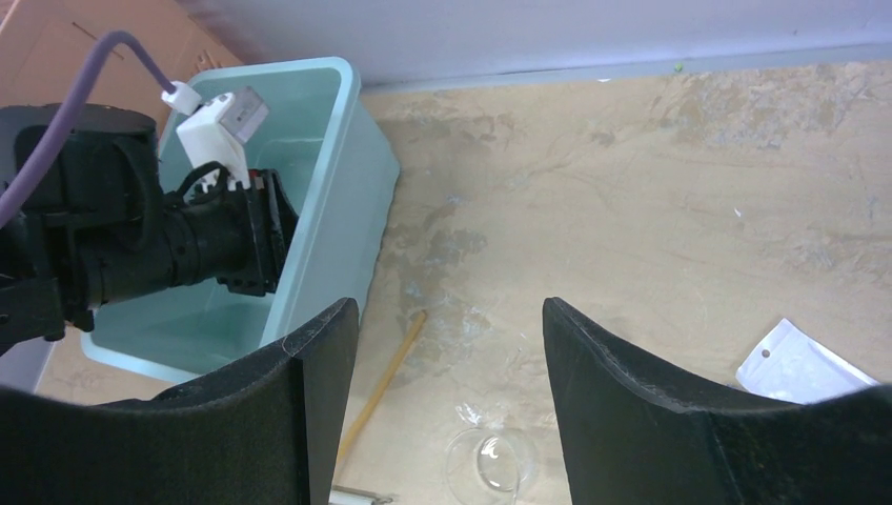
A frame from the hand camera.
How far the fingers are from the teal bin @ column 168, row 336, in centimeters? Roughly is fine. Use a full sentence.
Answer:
The gap from the gripper tips to the teal bin @ column 168, row 336 is around 41cm.
